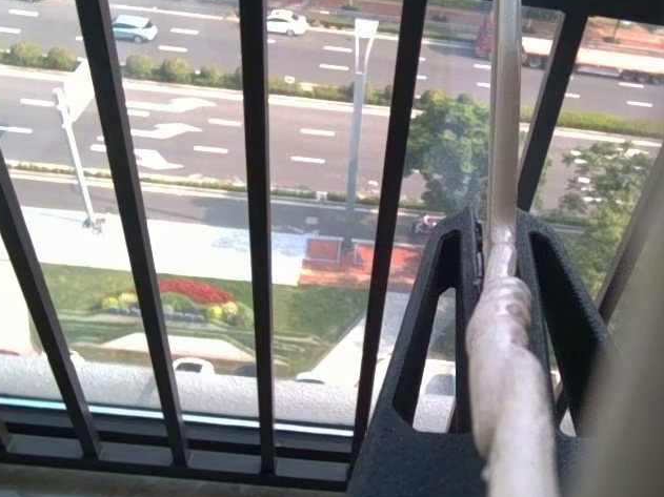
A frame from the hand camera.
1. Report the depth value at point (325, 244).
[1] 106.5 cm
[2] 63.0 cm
[2] 63.0 cm
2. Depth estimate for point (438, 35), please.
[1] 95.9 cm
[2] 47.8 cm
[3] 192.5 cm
[2] 47.8 cm
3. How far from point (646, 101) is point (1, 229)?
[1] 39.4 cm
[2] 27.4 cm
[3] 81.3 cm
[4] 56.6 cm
[4] 56.6 cm
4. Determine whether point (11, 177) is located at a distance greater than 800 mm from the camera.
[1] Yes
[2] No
[2] No
